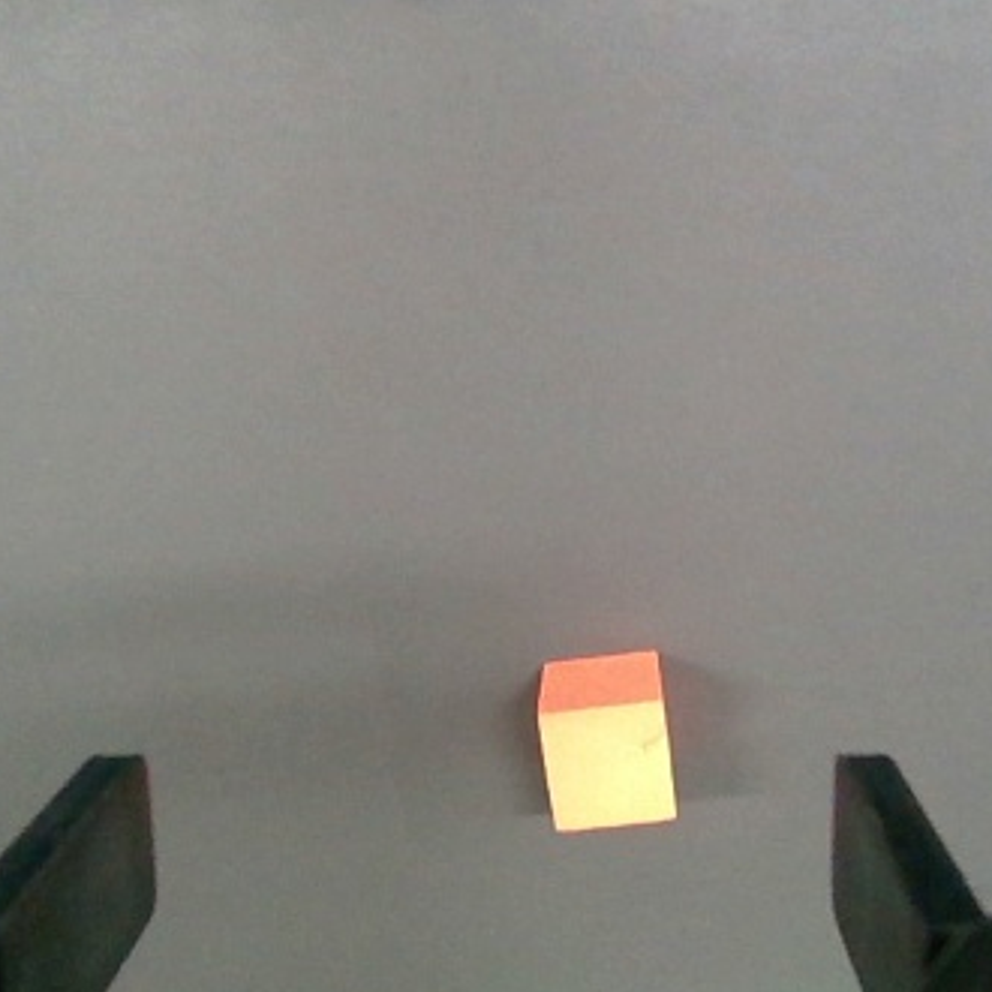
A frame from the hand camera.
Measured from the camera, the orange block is 55.9 cm away.
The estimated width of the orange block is 6.1 cm.
